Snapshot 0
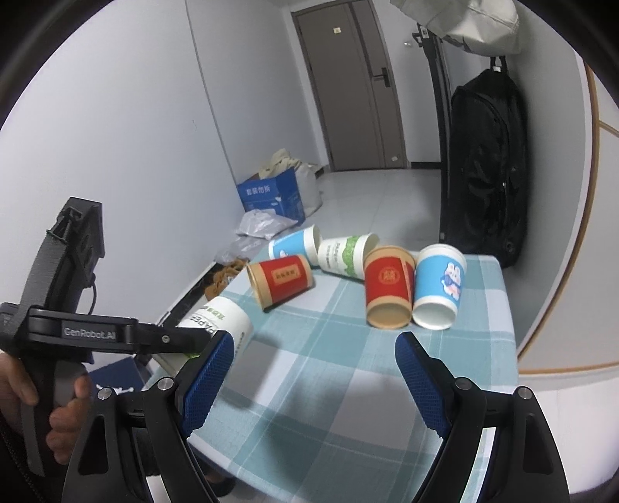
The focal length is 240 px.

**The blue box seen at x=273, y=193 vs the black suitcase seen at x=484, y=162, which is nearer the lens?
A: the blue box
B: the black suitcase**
B

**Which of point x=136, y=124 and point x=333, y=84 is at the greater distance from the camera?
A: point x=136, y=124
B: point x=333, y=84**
B

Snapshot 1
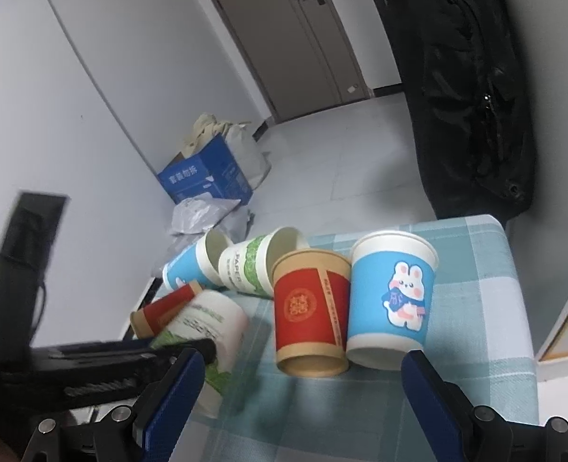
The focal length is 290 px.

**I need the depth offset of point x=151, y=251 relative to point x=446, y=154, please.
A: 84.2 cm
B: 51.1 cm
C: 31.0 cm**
A

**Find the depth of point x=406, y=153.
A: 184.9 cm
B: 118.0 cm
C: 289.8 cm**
B

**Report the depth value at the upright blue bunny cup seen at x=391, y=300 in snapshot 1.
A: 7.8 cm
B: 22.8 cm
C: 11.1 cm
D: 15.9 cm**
D

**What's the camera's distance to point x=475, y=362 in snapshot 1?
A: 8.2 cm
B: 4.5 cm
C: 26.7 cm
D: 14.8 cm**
D

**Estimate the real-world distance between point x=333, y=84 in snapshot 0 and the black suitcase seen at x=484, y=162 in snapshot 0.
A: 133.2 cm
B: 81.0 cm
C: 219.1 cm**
C

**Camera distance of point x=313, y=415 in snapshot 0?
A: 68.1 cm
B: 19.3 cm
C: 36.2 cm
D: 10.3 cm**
B

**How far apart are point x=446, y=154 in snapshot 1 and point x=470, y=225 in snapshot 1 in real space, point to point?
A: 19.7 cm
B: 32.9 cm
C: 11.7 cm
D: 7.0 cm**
C

